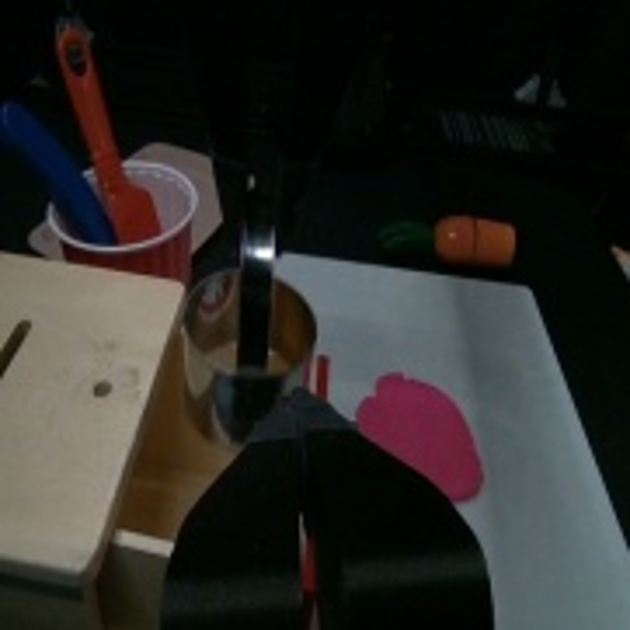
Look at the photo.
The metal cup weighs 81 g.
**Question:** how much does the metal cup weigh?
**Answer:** 81 g

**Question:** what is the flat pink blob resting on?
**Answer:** It's resting on the white board.

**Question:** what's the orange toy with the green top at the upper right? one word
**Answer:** Carrot

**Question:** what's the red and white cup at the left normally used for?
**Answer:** It's normally used for holding drinks.

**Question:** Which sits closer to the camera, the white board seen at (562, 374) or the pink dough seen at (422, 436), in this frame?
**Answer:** pink dough

